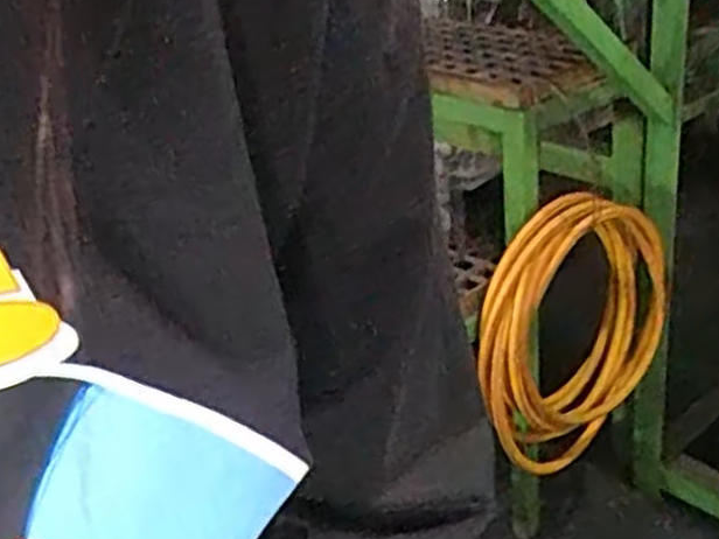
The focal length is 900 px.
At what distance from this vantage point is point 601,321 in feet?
4.317

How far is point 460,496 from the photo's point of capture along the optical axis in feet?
1.117

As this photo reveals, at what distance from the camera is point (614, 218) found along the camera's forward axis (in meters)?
1.242

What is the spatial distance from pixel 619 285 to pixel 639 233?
93 mm

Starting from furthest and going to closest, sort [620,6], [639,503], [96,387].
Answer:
1. [639,503]
2. [620,6]
3. [96,387]

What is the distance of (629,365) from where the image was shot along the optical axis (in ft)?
4.287

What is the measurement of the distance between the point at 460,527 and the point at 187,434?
173mm

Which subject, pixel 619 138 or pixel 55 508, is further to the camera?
pixel 619 138

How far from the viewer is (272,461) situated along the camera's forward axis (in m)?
0.212

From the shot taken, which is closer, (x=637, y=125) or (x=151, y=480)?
(x=151, y=480)

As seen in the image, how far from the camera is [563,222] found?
1146 millimetres

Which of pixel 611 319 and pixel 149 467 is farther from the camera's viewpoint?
pixel 611 319

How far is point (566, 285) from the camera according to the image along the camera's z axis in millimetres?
1347

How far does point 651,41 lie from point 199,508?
109.2cm

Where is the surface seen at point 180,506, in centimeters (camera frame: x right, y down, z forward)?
(-4.1, 5.4, 20.5)

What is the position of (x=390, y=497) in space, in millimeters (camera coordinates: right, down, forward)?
(11, 82, 320)

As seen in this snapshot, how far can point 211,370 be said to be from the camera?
204 mm

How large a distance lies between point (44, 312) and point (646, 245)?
115.8cm

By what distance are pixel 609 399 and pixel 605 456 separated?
284mm

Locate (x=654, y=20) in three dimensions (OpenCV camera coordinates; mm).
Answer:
(377, -319, 1147)

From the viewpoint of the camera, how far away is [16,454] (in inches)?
7.77

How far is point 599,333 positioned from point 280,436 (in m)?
1.172

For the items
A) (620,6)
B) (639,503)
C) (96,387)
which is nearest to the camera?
(96,387)
